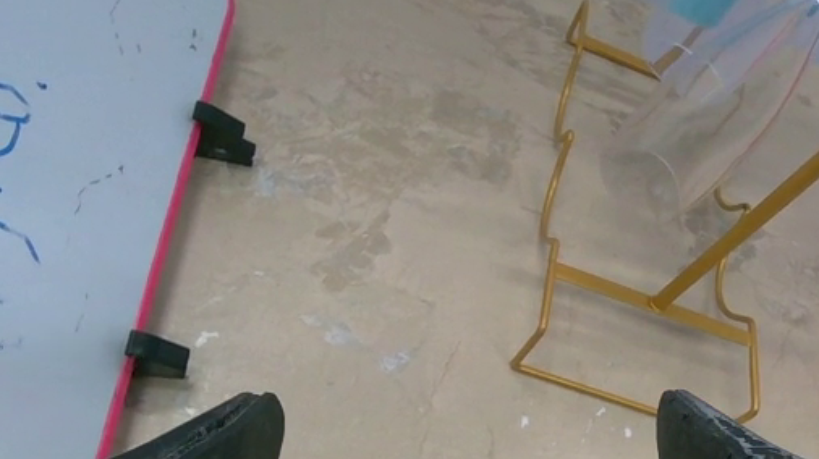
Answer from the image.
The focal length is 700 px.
Question: Determine if the end effector, advanced 10 centimetres along its pointing direction, would still be short of the scribbled whiteboard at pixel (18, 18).
Answer: yes

Question: To center the gripper on the scribbled whiteboard, go left or right?
Answer: left

